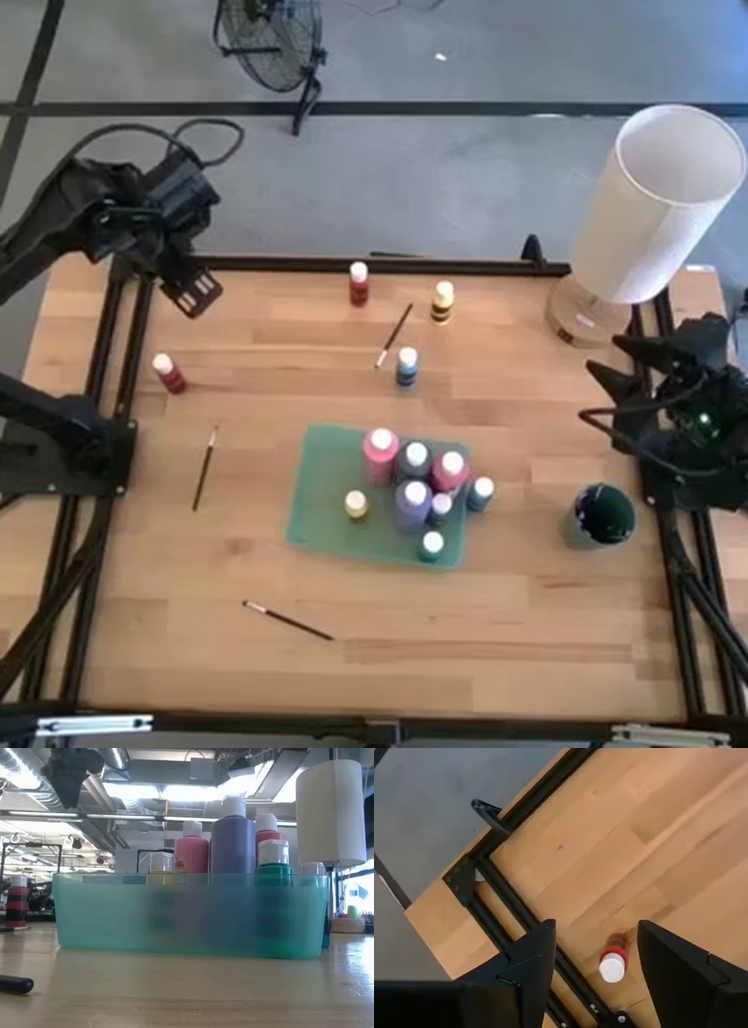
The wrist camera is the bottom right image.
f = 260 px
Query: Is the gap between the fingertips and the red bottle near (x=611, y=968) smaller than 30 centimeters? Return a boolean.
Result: true
